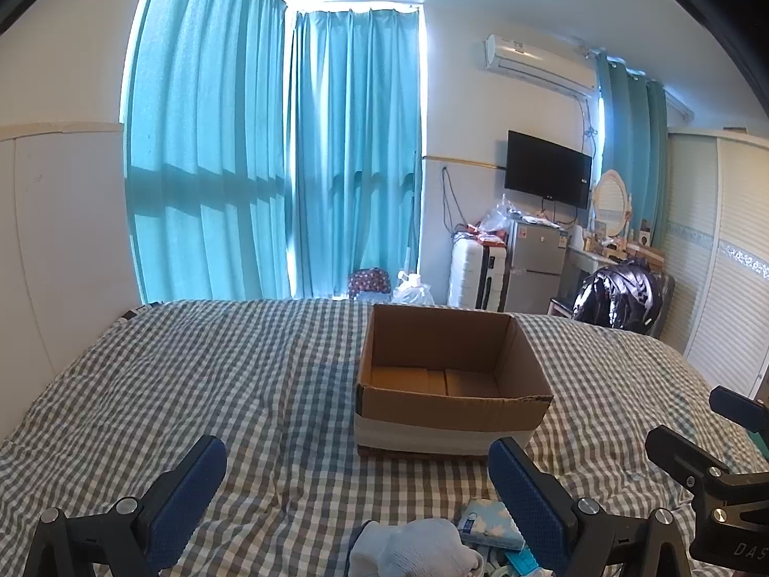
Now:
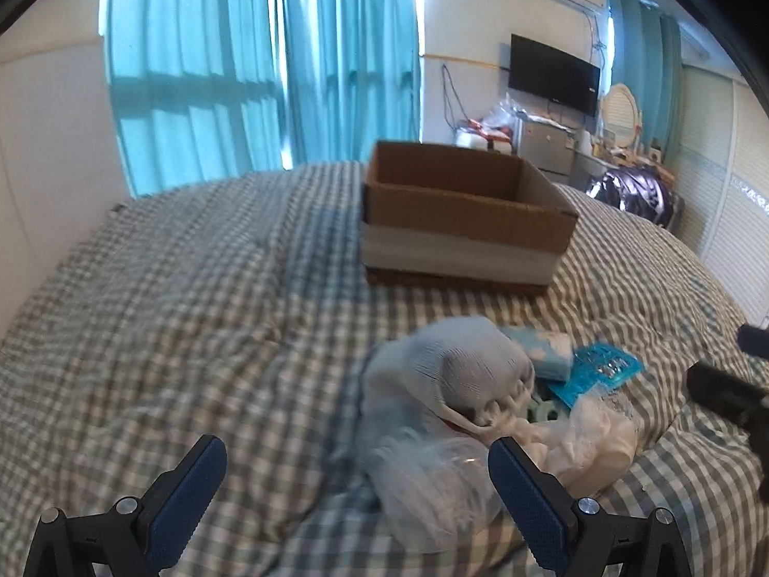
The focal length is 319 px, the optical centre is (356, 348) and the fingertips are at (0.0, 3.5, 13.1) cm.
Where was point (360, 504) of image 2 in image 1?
out of view
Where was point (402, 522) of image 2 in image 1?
out of view
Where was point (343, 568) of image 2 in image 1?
out of view
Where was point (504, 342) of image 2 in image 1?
[457, 551]
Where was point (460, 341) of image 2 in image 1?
[420, 559]
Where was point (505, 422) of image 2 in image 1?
out of view
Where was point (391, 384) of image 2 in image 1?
[371, 565]
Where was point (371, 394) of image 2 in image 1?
[355, 568]
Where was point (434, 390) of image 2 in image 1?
out of view
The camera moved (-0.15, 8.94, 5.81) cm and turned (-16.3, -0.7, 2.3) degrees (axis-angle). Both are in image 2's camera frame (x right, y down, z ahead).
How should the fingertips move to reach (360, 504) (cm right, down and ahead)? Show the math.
In image 1: out of view, so can't triangulate
Depth by eye ~ 17.2 cm
Right of the camera ~ 0.2 cm
Down from the camera ~ 9.2 cm
Offset = (right, down, depth) - fingertips = (0.2, 9.2, 17.2) - (0.0, 3.5, 13.1) = (0.2, 5.7, 4.1) cm
Would closing now pinch that exact spot? no
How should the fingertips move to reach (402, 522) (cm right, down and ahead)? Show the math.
In image 1: out of view, so can't triangulate
Depth by eye ~ 15.2 cm
Right of the camera ~ 2.5 cm
Down from the camera ~ 9.4 cm
Offset = (right, down, depth) - fingertips = (2.5, 9.4, 15.2) - (0.0, 3.5, 13.1) = (2.5, 5.9, 2.1) cm
Would closing now pinch that exact spot? no
